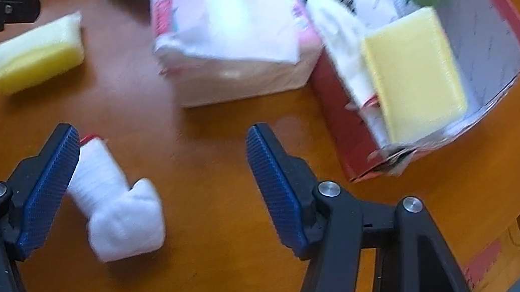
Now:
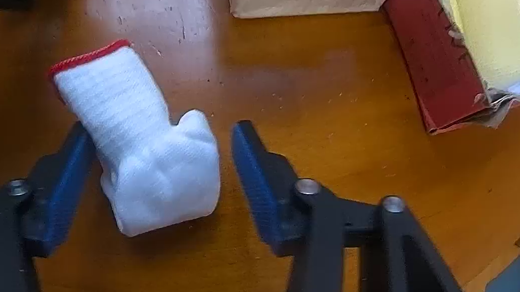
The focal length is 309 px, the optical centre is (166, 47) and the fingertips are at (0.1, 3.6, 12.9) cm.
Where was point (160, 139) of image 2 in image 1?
[115, 200]
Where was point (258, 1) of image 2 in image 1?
[196, 96]
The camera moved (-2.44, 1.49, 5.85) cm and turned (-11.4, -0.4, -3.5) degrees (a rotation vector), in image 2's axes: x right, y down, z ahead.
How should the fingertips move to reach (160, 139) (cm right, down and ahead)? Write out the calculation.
In image 1: (115, 200)
Lens distortion: too large to triangulate
Depth ≈ 10.0 cm
Right of the camera = (x − centre x) × depth ÷ focal length = (160 − 166) × 10.0 ÷ 309 = -0.2 cm
Down from the camera = (y − centre y) × depth ÷ focal length = (139 − 47) × 10.0 ÷ 309 = 3.0 cm
Offset = (right, down, depth) − fingertips = (-0.2, 3.0, 10.0) − (0.1, 3.6, 12.9) = (-0.3, -0.6, -2.9) cm
Between the fingers? maybe
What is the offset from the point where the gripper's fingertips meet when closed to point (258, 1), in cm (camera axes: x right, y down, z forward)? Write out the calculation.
In image 1: (196, 96)
Lens distortion: small
Without the rotation = (196, 96) rotated by (11.4, 0.4, 3.5) degrees = (197, 36)
Parallax in x = 197 − 258 = -61 px
Pixels from centre = 197 − 166 = 31 px
Depth = (focal length × move right − pixels from centre × move ahead) ÷ parallax = (309 × (-2.44) − 31 × 5.85) ÷ (-61) = (-753.96 − 181.35) ÷ (-61) = -935.31 ÷ (-61) = 15.3 cm
Right of the camera ≈ 4.8 cm
Down from the camera ≈ -2.4 cm
Offset = (right, down, depth) − fingertips = (4.8, -2.4, 15.3) − (0.1, 3.6, 12.9) = (4.7, -6.0, 2.4) cm
Between the fingers? no
